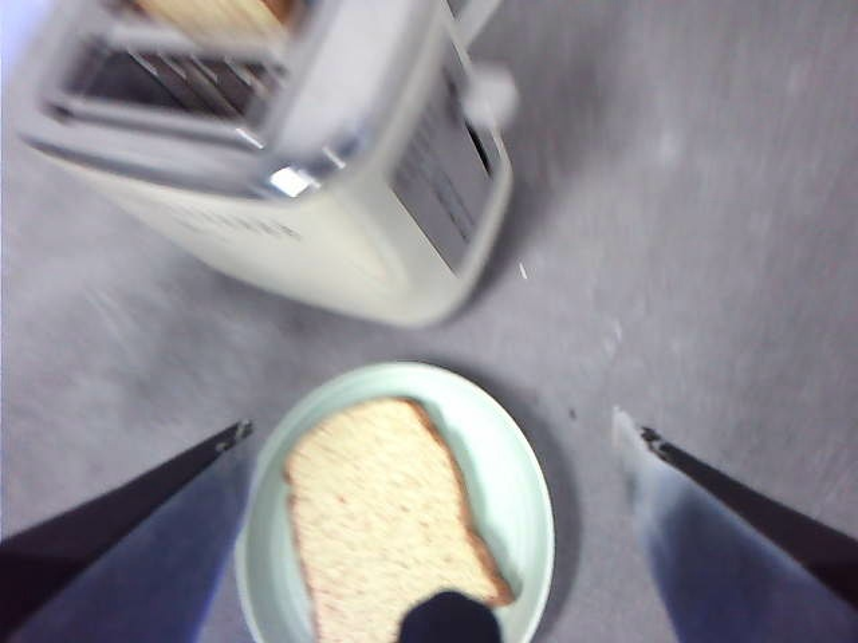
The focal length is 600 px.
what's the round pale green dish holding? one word Bread
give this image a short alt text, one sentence Wrist-camera view of a slice of bread on a pale green plate beside a cream toaster.
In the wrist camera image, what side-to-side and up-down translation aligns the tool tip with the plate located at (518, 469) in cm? Approximately 4.7 centimeters to the right and 13.9 centimeters down.
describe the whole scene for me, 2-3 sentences A cream toaster with a shiny metal top sits on a grey surface, with some bread in one of its slots. Near it is a pale green round plate with a slice of bread on it. The gripper's two fingers reach in from the lower left and right, and the picture is a bit blurry.
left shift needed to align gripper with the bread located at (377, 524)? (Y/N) Y
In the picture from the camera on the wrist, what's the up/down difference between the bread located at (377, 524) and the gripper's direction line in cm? A correction of 17.4 centimeters down.
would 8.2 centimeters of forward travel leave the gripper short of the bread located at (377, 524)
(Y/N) Y
